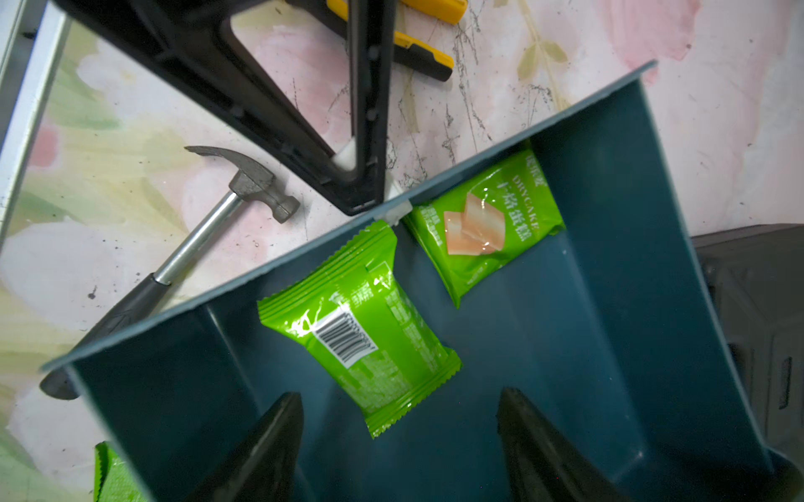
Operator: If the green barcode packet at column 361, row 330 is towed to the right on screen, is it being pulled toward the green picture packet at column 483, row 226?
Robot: Yes.
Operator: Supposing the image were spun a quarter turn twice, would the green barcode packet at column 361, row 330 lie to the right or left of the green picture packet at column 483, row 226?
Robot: Right.
